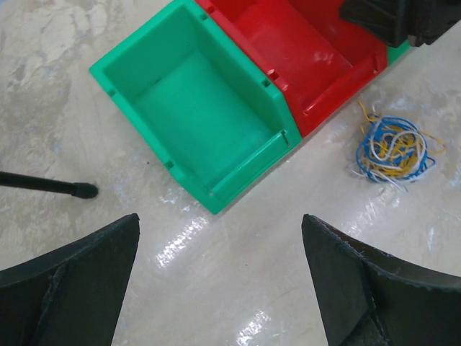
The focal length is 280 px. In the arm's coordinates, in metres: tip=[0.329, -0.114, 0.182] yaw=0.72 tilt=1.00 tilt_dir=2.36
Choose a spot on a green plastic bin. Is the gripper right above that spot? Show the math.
Green plastic bin: at (215, 120)
Spot straight below the gripper: (242, 221)
Error right in the picture: about -0.030 m
Error up in the picture: about 0.114 m
Picture right, in the arm's axes = (cos(yaw), sin(yaw)) = (cos(0.72), sin(0.72)) = (0.752, 0.659)
Picture up, in the arm's axes = (-sin(yaw), cos(yaw)) = (-0.659, 0.752)
Move = error right * picture right + error up * picture up = -0.030 * (0.752, 0.659) + 0.114 * (-0.659, 0.752) = (-0.098, 0.066) m
Target = tip + move = (0.329, -0.114) + (-0.098, 0.066) = (0.231, -0.048) m
Distance to move = sqrt((-0.098)^2 + 0.066^2) = 0.118 m
Lined up (within 0.02 m)? 0.118 >= 0.02, so no
